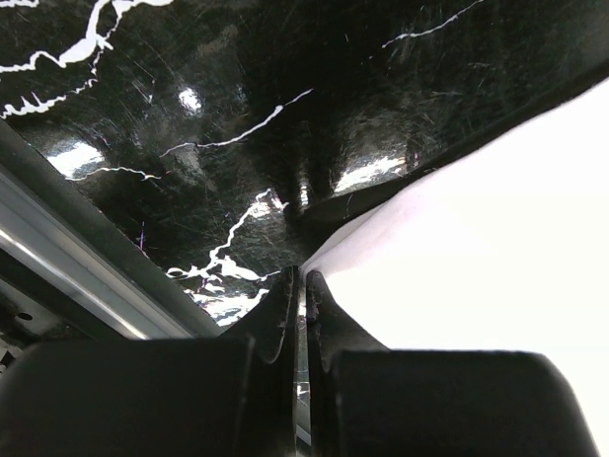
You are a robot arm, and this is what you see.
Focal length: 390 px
From this vantage point, how far off is the point at (590, 78)? Round it.
Answer:
The point at (590, 78) lies at roughly 11 cm from the camera.
How far is the point at (33, 303) from where the picture was taken? Round it.
Answer:
Relative to the camera, the point at (33, 303) sits at a depth of 17 cm.
Distance of the point at (152, 104) from the lens? Round it.
Answer:
The distance from the camera to the point at (152, 104) is 11 cm.
Which of the two, the point at (158, 105) or the point at (243, 249), is further from the camera?
Answer:
Measured from the camera, the farther of the point at (158, 105) and the point at (243, 249) is the point at (243, 249).
How far does the point at (446, 54) lie from the point of view of this shot? Round it.
Answer:
In this image, the depth of the point at (446, 54) is roughly 10 cm.
Quick one: depth of the point at (209, 167)? Round it.
Answer:
The point at (209, 167) lies at roughly 13 cm from the camera.
Measure how far the point at (590, 78) and the point at (152, 104) are from each other. Round it.
Answer:
The estimated distance from the point at (152, 104) to the point at (590, 78) is 13 cm.
